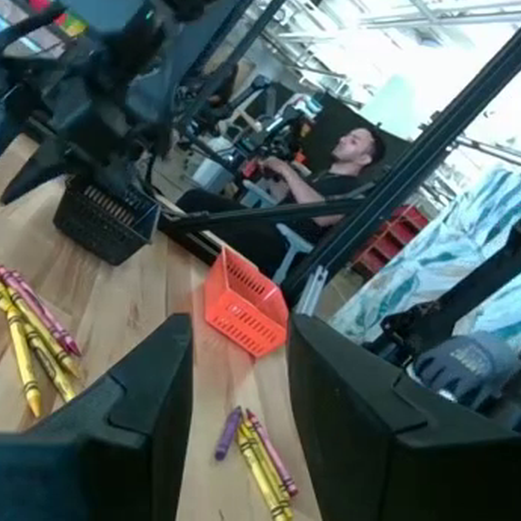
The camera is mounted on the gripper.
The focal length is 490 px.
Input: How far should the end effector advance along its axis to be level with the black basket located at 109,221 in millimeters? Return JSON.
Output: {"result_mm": 410}
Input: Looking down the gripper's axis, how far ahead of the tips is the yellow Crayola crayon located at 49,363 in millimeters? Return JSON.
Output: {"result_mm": 215}
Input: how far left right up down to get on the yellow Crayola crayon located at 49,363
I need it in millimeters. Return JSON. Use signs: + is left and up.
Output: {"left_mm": 124, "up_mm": -145}
